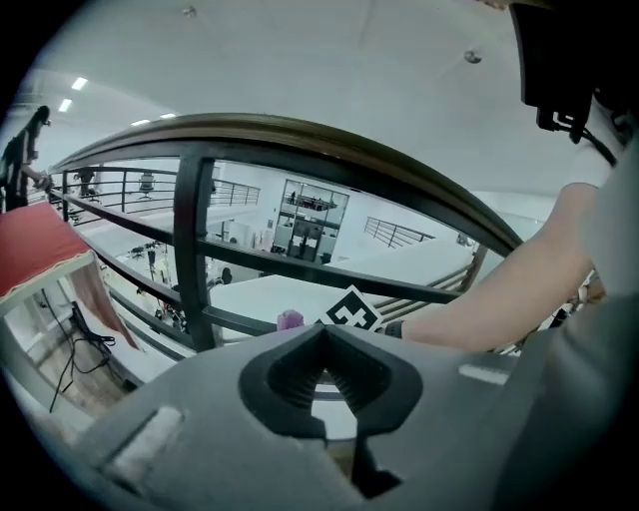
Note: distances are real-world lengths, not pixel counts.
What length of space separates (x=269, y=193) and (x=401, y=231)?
6.181 metres

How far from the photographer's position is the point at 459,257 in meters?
1.908

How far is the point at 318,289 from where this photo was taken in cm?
201.1

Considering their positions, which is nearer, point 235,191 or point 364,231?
point 235,191

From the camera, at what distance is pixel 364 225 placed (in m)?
7.649

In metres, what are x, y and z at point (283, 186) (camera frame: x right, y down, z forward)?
(-1.861, -3.206, 7.039)

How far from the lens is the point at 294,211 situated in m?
7.658

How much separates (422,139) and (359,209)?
4.641m

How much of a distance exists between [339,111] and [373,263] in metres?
3.891

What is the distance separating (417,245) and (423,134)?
3.192m

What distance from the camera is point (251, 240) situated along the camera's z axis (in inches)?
293.99

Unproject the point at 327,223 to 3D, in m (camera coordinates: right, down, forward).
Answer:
(0.388, -1.465, 7.890)

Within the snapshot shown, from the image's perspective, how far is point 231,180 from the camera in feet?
15.623

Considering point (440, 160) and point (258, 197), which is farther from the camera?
point (258, 197)

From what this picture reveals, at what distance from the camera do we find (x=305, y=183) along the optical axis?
7.337 meters

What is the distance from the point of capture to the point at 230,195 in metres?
4.798

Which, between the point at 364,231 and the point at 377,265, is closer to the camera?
the point at 377,265

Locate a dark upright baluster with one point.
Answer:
(192, 250)
